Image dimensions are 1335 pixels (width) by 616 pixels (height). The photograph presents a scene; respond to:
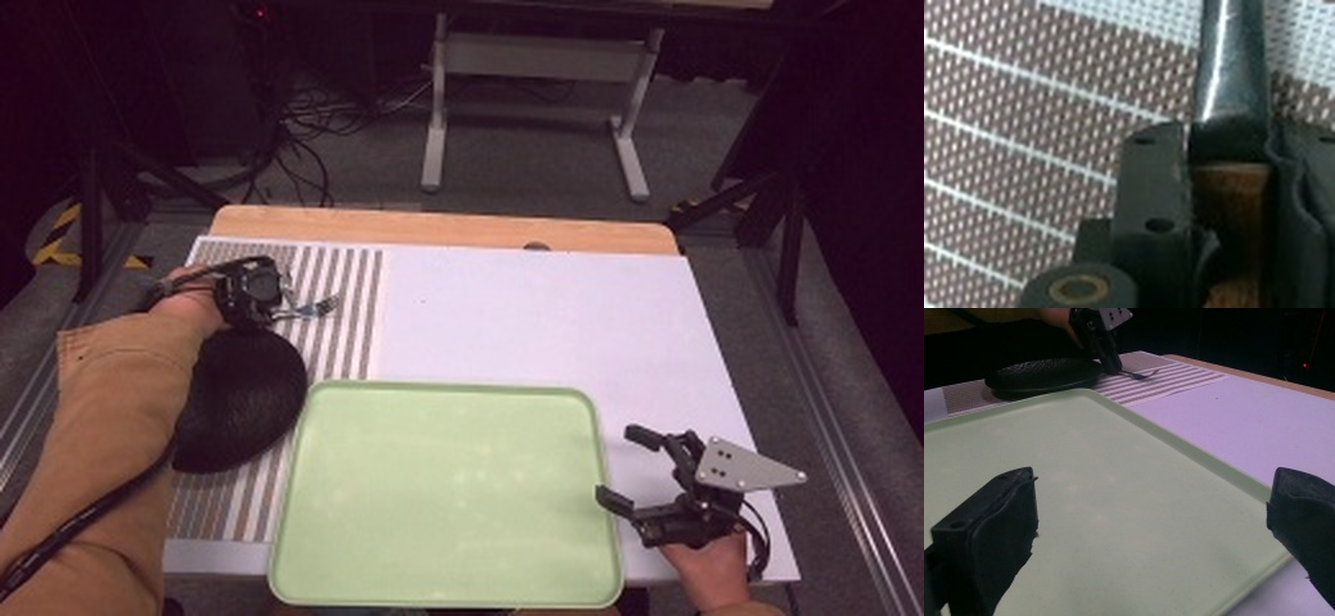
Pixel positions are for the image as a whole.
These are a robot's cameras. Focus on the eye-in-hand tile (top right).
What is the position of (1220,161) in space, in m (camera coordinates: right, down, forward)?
(0.012, 0.001, 0.093)

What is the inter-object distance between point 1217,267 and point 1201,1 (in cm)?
4.0

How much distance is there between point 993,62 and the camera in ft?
0.402

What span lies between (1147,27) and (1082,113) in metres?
0.018

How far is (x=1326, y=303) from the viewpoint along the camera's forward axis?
0.246 feet

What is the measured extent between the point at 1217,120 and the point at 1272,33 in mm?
15

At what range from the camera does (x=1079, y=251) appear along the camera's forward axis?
3.41 inches

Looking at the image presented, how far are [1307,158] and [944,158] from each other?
71mm

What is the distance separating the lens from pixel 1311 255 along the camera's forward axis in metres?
0.078

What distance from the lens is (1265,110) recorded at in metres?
0.092

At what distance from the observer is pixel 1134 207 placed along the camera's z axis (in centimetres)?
8.0

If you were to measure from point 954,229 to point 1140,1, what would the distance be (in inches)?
2.22

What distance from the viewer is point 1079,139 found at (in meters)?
0.118

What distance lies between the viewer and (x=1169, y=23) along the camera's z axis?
10.8cm

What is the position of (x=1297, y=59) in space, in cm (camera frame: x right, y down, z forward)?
(2.4, -1.3, 9.6)

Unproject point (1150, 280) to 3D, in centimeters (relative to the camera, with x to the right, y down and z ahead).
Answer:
(0.2, 1.4, 7.5)

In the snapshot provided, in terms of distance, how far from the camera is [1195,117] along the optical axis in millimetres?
94
